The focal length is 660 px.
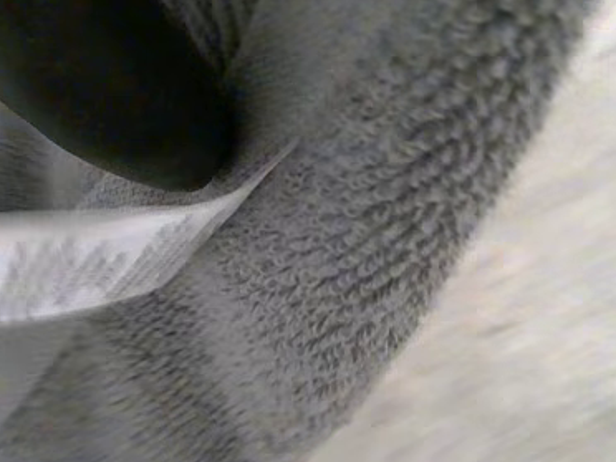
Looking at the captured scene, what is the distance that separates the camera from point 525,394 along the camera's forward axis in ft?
1.706

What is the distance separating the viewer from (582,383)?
1.693ft

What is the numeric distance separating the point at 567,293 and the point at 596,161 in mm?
137

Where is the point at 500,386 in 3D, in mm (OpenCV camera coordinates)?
(152, 123, 526)

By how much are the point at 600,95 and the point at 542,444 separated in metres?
0.341

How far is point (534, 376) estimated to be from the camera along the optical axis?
525 mm

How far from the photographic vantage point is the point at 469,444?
0.509 m

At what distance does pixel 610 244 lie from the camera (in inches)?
22.34

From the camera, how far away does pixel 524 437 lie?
50.4 cm

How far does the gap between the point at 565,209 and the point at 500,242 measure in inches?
2.54

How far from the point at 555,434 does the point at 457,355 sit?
9.2 centimetres

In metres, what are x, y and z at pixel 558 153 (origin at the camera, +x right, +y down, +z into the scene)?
(0.231, -0.072, 0.623)

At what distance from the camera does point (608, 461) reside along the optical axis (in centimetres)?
48.6

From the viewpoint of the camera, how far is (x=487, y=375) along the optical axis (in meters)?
0.533
